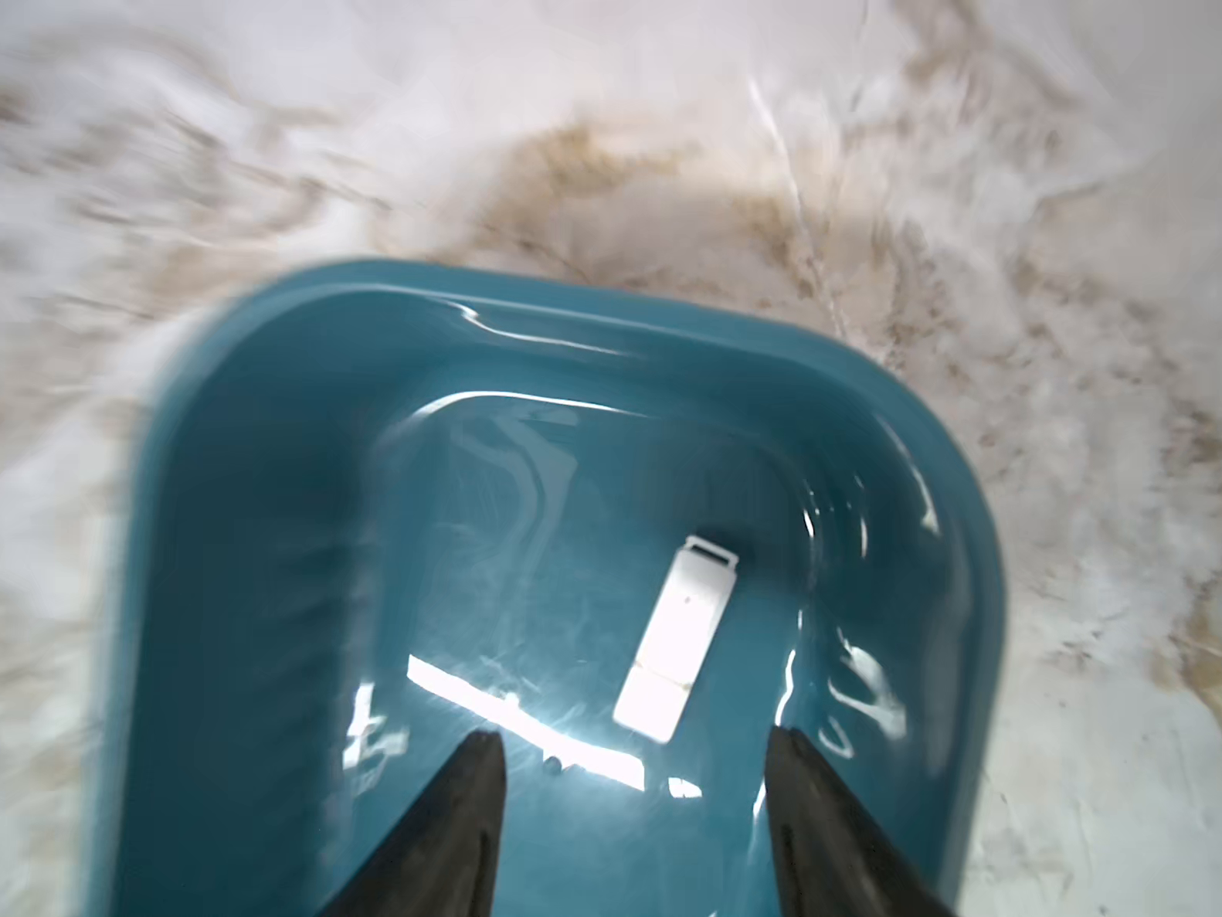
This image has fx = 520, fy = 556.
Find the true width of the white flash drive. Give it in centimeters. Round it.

Probably around 2 cm.

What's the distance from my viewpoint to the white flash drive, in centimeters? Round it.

It's roughly 15 cm from the lens.

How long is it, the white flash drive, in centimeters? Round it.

Roughly 6 cm at its longest.

